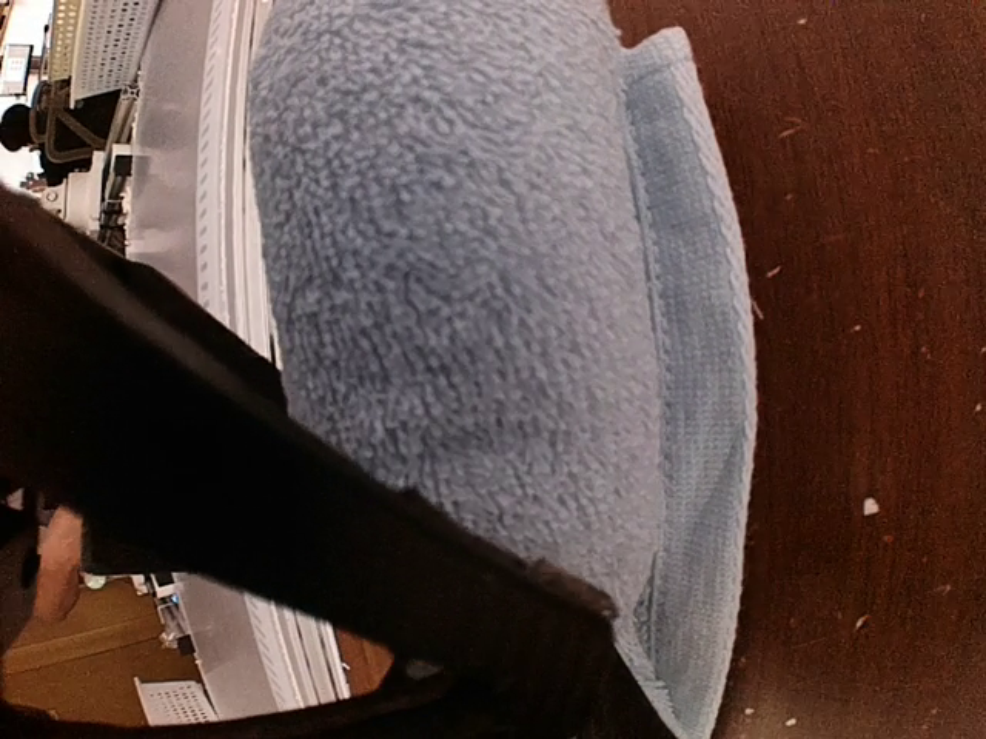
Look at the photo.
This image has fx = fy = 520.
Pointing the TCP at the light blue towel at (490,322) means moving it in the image up.
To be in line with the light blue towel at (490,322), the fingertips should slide 0.003 m to the left.
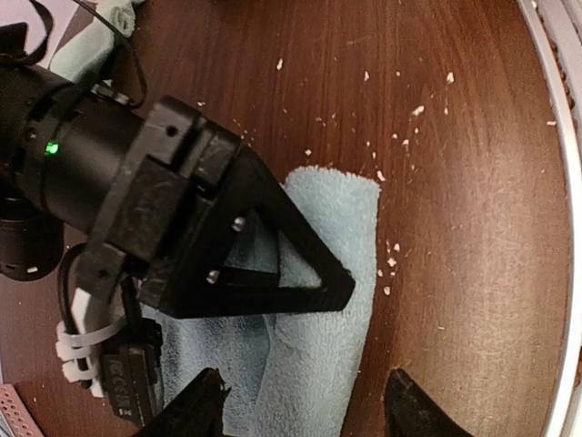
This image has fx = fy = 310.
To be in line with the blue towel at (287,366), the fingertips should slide 0.007 m to the left.
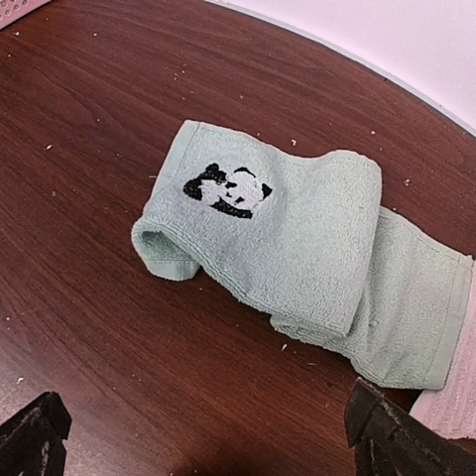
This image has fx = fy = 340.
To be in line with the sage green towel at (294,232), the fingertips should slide 0.062 m to the right.
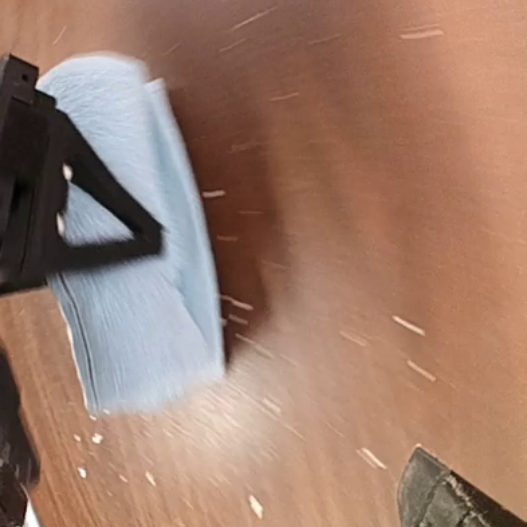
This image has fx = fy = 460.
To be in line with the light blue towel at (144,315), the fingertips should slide 0.029 m to the left.
